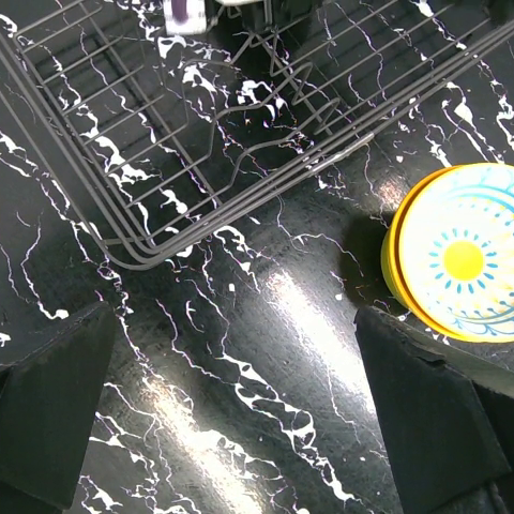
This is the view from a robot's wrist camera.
The top bowl at x=489, y=243 right or left of gripper?
right
quick one: does the top bowl at x=489, y=243 move right or left to get to the dish rack at x=145, y=120?
left
Ignoring left and right, is the dish rack at x=145, y=120 up or down from the top bowl at x=489, y=243 in the picture?
up
In the direction the gripper is pointing, would moving 10 cm leave the fingertips short of the dish rack at x=145, y=120?
Yes
